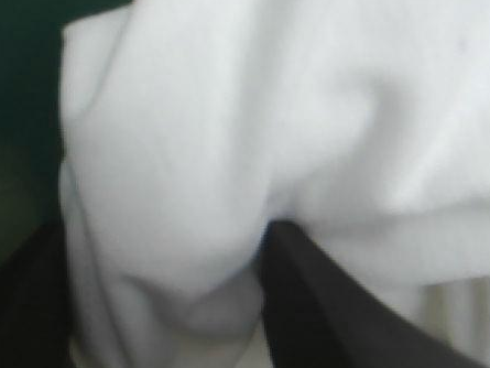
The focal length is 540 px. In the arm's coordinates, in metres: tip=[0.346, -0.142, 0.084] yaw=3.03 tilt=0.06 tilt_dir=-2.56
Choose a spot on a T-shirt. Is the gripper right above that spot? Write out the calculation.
T-shirt: pixel (315, 46)
Where the gripper would land: (174, 261)
Offset right in the image ≈ 0.028 m
Offset up in the image ≈ 0.047 m
Image right, in the arm's axes = (cos(yaw), sin(yaw)) = (cos(3.03), sin(3.03)) = (-0.994, 0.111)
Image up, in the arm's axes = (-sin(yaw), cos(yaw)) = (-0.111, -0.994)
Move = offset right × image right + offset up × image up = 0.028 × (-0.994, 0.111) + 0.047 × (-0.111, -0.994) = (-0.033, -0.044) m
Goal = tip + move = (0.346, -0.142) + (-0.033, -0.044) = (0.313, -0.186) m
Length of the move = √((-0.033)² + (-0.044)²) = 0.055 m
Lined up (within 0.02 m)? 0.055 ≥ 0.02, so no
